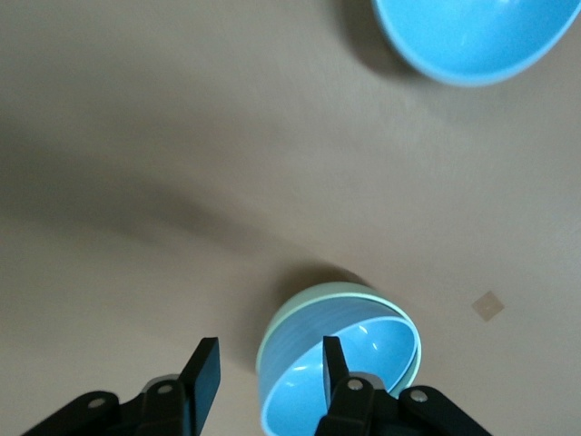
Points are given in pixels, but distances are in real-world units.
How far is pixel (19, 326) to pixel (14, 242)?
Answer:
82 millimeters
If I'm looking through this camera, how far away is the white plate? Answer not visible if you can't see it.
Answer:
not visible
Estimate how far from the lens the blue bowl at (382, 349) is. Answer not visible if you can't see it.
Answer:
290 millimeters
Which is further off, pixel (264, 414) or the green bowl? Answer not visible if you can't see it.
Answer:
the green bowl
